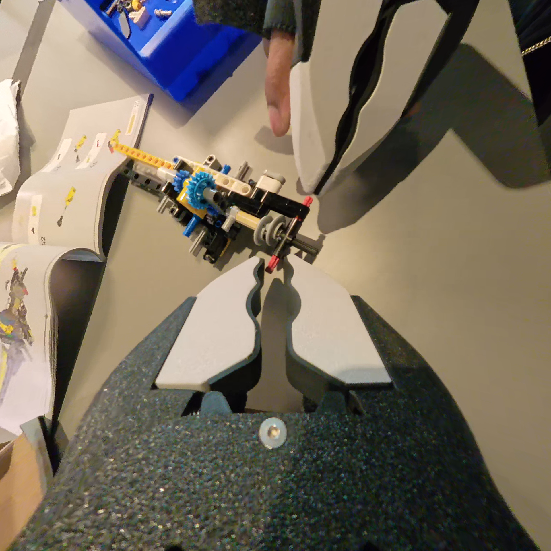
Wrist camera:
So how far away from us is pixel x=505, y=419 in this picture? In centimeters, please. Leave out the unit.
11.6
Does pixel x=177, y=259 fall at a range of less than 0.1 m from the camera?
no
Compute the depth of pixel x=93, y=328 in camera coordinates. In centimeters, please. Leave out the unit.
20.5
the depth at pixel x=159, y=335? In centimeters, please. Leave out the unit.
7.8
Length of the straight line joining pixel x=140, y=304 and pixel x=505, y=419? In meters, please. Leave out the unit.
0.249
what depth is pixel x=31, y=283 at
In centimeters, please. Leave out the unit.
18.6
